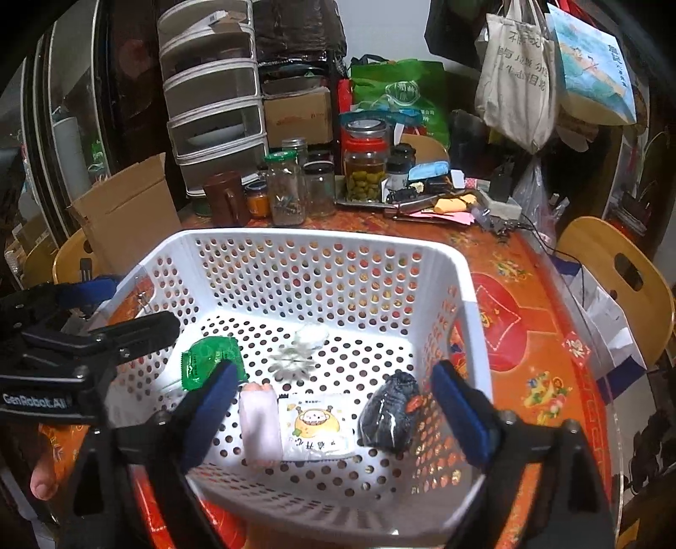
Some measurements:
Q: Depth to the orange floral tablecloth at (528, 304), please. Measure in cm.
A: 31
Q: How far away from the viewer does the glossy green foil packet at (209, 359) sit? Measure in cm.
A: 23
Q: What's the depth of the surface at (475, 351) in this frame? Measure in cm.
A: 12
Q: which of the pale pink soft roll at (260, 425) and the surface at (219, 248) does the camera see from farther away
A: surface at (219, 248)
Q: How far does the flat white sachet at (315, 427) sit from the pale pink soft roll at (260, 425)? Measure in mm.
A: 47
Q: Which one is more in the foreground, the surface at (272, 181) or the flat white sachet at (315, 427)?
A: flat white sachet at (315, 427)
